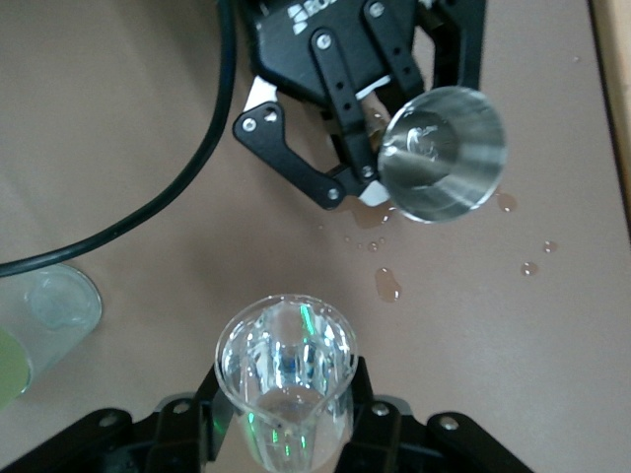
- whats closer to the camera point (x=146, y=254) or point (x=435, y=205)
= point (x=435, y=205)
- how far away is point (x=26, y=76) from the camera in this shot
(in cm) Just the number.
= 26.7
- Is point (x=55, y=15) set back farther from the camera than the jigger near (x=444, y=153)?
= Yes.
